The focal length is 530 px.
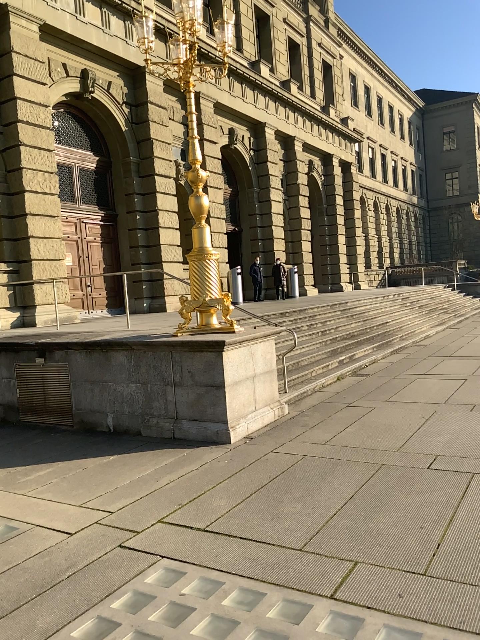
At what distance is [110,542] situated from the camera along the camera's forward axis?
11.5 feet

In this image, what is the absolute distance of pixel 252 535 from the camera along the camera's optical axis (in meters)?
3.45

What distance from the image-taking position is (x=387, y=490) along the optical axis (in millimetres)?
3980

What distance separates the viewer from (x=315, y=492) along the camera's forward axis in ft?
13.3

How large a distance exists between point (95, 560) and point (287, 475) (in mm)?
1760

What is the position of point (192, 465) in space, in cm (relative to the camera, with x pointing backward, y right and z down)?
(-495, -43, 142)

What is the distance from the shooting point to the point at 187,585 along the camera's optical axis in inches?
116

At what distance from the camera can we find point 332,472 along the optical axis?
4.43 meters

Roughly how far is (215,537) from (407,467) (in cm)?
181

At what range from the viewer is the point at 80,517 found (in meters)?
3.92

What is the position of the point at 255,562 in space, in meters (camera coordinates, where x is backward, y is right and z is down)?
(-3.10, 0.09, 1.46)

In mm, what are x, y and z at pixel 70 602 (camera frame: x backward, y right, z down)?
(-2850, -906, 1554)

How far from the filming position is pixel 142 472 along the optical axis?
4855mm

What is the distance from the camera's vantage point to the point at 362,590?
2.75 metres
